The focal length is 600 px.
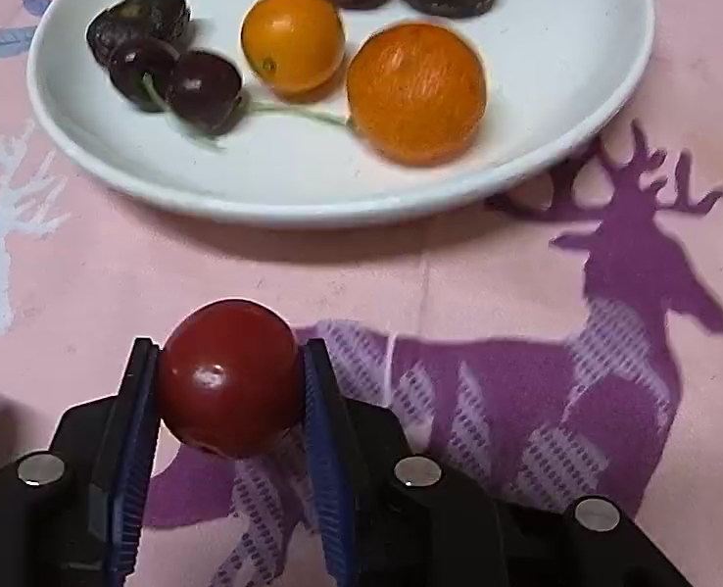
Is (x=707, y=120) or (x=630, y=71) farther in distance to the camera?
(x=707, y=120)

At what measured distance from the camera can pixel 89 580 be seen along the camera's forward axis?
2.53 inches

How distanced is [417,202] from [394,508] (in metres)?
0.084

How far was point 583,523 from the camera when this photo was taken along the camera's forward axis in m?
0.078

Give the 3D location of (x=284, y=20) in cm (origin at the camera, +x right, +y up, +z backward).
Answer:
(-2.4, 9.1, -18.7)

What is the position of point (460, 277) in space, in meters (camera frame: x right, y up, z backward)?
(0.029, 0.004, -0.176)

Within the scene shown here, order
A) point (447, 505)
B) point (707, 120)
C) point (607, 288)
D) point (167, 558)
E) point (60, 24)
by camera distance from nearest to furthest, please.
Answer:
point (447, 505) → point (167, 558) → point (607, 288) → point (707, 120) → point (60, 24)

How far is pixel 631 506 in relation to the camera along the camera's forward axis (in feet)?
0.463

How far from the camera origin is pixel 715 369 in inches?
6.03

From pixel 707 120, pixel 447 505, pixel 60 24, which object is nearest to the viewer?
pixel 447 505

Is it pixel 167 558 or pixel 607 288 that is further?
pixel 607 288

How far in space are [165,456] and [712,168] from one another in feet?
0.661

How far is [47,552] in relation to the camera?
2.51 inches

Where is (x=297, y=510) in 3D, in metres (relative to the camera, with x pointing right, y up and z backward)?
(-0.015, -0.057, -0.152)

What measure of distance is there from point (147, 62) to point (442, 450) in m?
0.165

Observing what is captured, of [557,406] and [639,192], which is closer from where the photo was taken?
[557,406]

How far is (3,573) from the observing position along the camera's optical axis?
0.054 m

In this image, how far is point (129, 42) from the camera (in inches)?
7.85

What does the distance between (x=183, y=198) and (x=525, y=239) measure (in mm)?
103

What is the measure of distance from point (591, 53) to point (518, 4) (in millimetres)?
47

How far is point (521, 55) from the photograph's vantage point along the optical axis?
0.217m

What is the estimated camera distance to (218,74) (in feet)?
0.632

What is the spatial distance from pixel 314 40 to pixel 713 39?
178 mm
